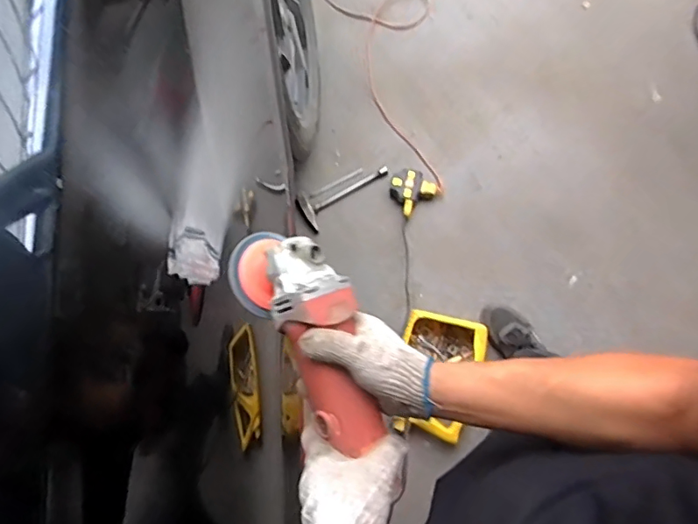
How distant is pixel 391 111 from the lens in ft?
5.07

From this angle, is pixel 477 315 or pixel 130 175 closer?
pixel 130 175

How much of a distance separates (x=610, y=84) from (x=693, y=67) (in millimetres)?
239

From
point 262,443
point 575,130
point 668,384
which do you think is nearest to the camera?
point 668,384

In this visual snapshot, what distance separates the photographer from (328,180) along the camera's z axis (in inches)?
59.84

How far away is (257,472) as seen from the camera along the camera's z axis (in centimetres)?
80.6

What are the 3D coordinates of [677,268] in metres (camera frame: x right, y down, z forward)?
(0.852, 0.017, 1.378)

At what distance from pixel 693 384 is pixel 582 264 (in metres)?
1.07

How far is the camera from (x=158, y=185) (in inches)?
18.26

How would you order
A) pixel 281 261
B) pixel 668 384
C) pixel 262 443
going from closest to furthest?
pixel 668 384 < pixel 281 261 < pixel 262 443

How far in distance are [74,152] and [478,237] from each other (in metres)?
1.20

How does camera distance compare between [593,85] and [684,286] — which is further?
[593,85]

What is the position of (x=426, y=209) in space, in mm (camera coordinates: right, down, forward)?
(214, -143, 1457)

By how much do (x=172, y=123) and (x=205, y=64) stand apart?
0.13 metres

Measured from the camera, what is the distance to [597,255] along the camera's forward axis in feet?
4.63

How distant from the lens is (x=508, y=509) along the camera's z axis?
0.39 m

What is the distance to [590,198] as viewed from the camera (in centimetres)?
144.6

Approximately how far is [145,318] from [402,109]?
1.21 meters

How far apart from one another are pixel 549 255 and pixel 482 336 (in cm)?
32.2

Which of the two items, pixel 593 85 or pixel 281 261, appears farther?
pixel 593 85

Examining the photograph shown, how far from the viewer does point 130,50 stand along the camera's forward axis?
0.46 meters

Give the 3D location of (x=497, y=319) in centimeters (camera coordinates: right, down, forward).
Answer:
(37.6, 14.5, 134.1)

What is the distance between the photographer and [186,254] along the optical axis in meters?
0.49
